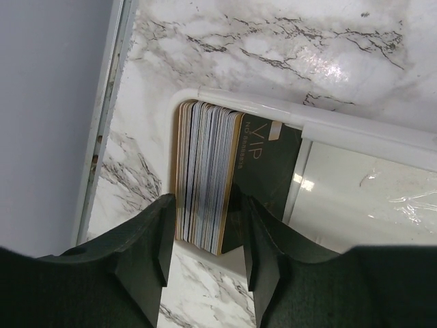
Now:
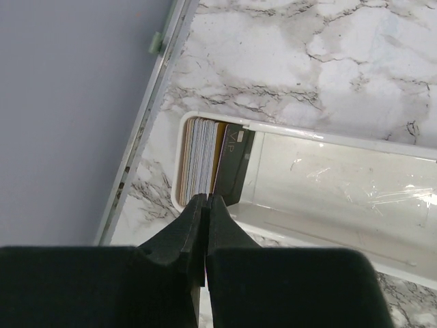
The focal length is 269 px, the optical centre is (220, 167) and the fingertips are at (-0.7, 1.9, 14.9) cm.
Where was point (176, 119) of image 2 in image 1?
[152, 75]
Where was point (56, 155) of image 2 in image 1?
out of view
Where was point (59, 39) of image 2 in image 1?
out of view
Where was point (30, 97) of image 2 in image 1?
out of view
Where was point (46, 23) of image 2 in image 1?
out of view
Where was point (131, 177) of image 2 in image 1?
[102, 152]
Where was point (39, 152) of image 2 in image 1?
out of view
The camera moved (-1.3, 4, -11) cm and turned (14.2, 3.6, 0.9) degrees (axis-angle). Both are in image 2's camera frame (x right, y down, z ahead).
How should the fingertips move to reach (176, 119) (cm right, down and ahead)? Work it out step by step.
In image 1: (152, 75)
Lens distortion: small
Corrected for the turn = (152, 75) rotated by (-14.2, -3.6, -0.9) degrees = (137, 145)
Parallax in x = 137 − 176 = -39 px
Pixels from centre = 137 − 220 = -83 px
Depth = (focal length × move right − pixels from centre × move ahead) / parallax = (269 × (-1.3) − (-83) × (-11)) / (-39) = (-349.7 − 913) / (-39) = -1262.7 / (-39) = 32.4 cm
Right of the camera = (x − centre x) × depth / focal length = (176 − 220) × 32.4 / 269 = -5.3 cm
Down from the camera = (y − centre y) × depth / focal length = (119 − 167) × 32.4 / 269 = -5.8 cm
From the fingertips = (right, down, depth) − fingertips = (-5.3, -5.8, 32.4) − (-0.7, 1.9, 14.9) = (-4.6, -7.7, 17.5) cm
Between the fingers? no
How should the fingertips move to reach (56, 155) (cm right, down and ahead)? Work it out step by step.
In image 1: out of view, so can't triangulate
Estimated depth ≈ 30.6 cm
Right of the camera ≈ -19.0 cm
Down from the camera ≈ -1.4 cm
From the fingertips = (right, down, depth) − fingertips = (-19.0, -1.4, 30.6) − (-0.7, 1.9, 14.9) = (-18.3, -3.3, 15.7) cm
Between the fingers? no
